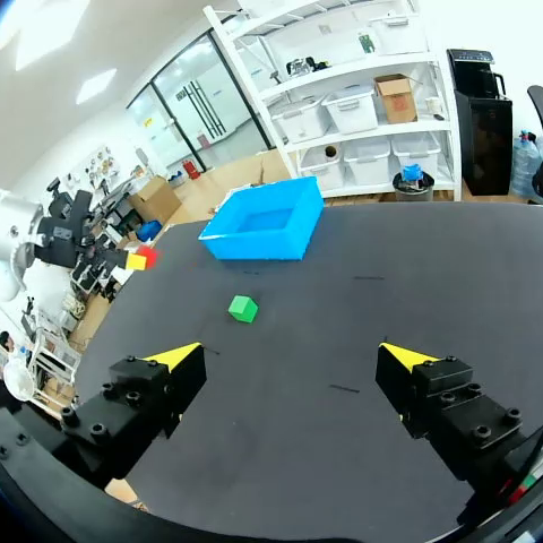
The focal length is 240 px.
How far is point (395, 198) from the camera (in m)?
1.525
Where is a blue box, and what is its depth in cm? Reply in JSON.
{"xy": [264, 224], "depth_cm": 53.9}
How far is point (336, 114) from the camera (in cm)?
114.4
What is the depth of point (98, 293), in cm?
273.9
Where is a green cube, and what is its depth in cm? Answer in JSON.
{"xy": [243, 309], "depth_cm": 35.0}
